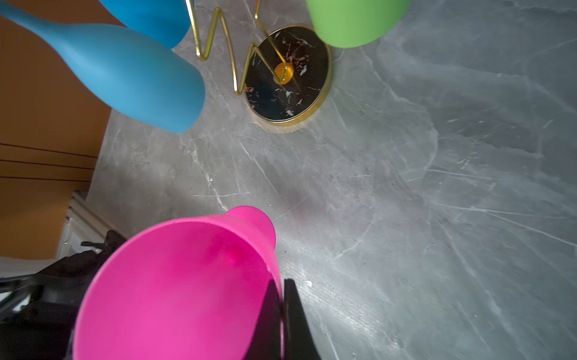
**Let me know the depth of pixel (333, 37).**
171 millimeters.

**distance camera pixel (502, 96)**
242 millimeters.

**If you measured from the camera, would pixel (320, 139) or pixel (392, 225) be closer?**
Pixel (392, 225).

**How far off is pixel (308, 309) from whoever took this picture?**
307 millimeters.

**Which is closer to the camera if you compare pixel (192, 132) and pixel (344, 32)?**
Pixel (344, 32).

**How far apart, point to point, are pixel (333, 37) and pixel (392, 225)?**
228 millimeters.

